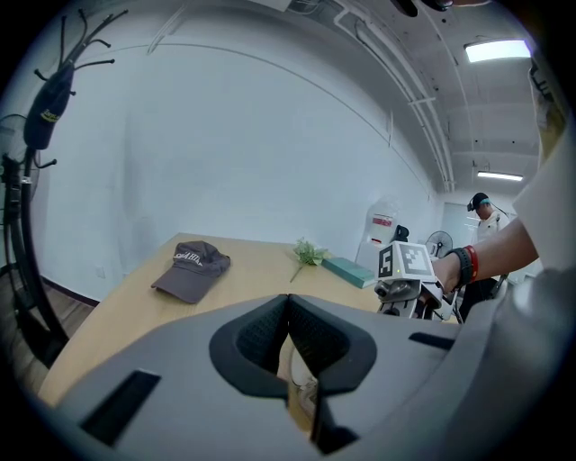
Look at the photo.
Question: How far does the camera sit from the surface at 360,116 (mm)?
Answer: It's roughly 1241 millimetres from the lens.

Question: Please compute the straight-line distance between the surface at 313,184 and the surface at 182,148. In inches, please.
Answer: That's roughly 40.2 inches.

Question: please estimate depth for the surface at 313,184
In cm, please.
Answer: Looks like 112.8 centimetres.

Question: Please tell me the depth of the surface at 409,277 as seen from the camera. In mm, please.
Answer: Looks like 152 millimetres.

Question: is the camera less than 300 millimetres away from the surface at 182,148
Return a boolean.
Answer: false

